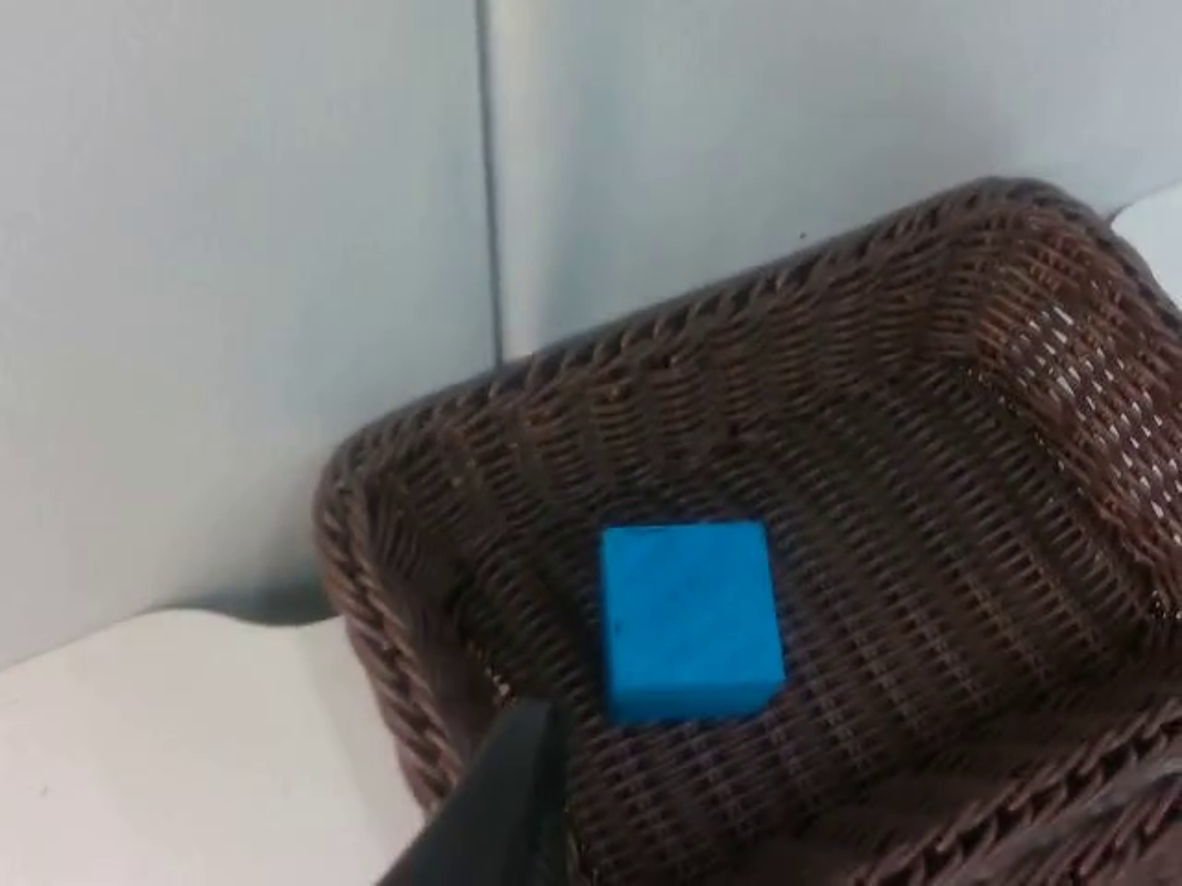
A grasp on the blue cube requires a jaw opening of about fifty millimetres.
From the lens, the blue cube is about three hundred twenty-four millimetres away.
